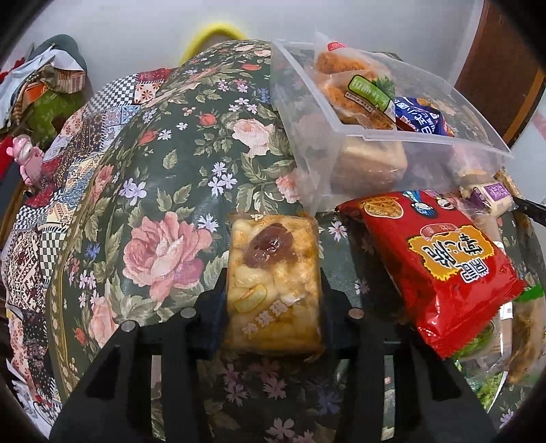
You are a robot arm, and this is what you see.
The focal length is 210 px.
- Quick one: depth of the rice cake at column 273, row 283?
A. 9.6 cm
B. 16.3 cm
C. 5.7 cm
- A.
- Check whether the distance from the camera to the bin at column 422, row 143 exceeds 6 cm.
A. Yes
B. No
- A.
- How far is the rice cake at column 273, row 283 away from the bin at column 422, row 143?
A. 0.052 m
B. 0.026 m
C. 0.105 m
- C.
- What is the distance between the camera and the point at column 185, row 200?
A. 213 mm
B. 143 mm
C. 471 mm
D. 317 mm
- B.
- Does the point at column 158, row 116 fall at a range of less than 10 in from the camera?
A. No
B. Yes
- B.
